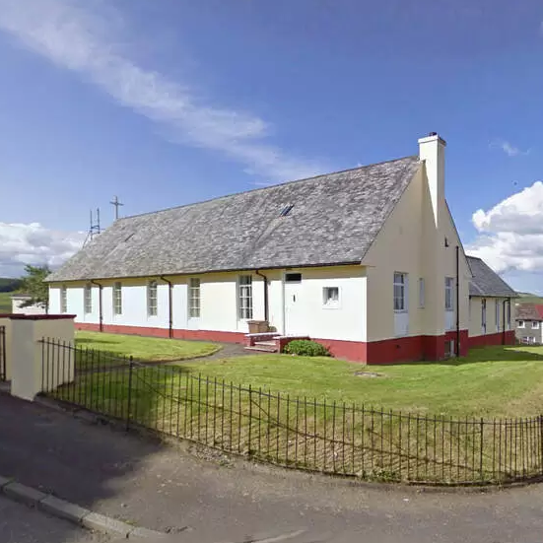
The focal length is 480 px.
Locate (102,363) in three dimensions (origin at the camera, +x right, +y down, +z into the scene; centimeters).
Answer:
(-490, 267, 1395)

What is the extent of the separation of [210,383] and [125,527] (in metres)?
6.09

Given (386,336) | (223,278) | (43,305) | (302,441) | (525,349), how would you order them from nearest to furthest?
(302,441), (386,336), (223,278), (525,349), (43,305)

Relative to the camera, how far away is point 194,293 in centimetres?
2453

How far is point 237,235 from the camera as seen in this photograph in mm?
24999

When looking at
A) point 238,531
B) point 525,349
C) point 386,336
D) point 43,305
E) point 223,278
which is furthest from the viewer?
point 43,305

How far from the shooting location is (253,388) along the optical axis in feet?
36.1

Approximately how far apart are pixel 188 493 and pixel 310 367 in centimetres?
910

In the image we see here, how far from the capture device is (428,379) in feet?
49.1

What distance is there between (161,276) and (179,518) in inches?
802

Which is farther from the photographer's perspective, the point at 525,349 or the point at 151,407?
the point at 525,349

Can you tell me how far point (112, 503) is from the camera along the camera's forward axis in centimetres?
637

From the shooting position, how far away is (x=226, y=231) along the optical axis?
26120 millimetres

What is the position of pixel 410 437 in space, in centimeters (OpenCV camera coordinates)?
(256, 306, 878)

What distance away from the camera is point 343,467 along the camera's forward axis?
759 cm

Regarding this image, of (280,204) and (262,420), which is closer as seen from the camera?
(262,420)

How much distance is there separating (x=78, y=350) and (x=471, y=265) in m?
33.4

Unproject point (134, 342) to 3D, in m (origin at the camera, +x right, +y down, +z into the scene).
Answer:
(-6.27, 3.26, 21.96)

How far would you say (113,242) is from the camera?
112 ft

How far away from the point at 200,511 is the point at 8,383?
7866 millimetres

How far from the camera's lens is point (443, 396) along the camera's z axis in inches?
477

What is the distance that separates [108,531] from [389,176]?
19288 millimetres

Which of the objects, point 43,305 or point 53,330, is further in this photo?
point 43,305
